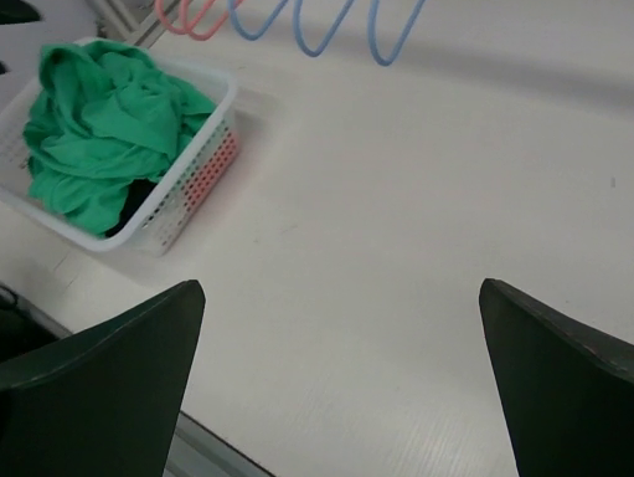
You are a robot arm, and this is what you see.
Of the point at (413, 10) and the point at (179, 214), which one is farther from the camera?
The point at (413, 10) is farther.

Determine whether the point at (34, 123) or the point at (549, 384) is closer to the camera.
the point at (549, 384)

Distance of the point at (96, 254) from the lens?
66.3 cm, roughly.

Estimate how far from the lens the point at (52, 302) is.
The camera is 64.6 cm from the point at (52, 302).

